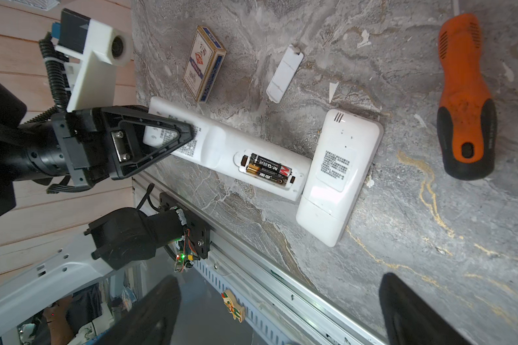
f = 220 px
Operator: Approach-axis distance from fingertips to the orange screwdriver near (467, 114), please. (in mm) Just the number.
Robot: 73
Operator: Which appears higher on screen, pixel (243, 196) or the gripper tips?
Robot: pixel (243, 196)
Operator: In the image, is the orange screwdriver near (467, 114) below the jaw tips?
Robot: no
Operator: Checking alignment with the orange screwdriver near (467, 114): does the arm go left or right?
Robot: right
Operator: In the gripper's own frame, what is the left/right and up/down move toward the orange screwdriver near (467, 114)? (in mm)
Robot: 122 right, then 51 up
